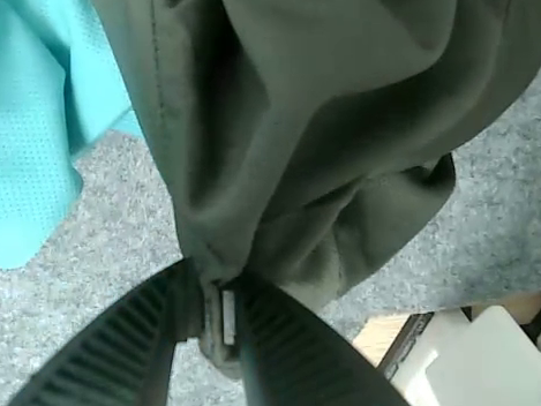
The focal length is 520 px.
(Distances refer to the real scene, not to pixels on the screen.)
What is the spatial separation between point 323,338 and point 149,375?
0.03 m

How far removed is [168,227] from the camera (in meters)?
0.21

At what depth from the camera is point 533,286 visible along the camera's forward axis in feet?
0.69

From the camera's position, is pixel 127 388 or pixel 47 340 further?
pixel 47 340

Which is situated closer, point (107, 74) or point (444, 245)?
point (107, 74)

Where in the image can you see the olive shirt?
(323, 81)

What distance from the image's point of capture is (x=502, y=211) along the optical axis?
0.671 feet

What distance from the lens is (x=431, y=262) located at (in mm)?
209

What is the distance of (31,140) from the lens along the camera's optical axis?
0.492ft

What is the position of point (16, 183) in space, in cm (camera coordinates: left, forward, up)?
(7.5, 14.9, 0.6)

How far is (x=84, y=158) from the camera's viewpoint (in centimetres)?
19.3

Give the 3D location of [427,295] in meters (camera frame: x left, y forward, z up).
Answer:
(-0.062, 0.213, -0.037)

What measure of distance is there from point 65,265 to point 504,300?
0.18 metres

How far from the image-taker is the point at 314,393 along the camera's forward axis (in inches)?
3.49

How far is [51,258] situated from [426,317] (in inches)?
6.26

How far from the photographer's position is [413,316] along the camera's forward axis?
0.23 meters

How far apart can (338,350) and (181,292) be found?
3.9cm

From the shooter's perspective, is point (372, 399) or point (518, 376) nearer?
point (372, 399)
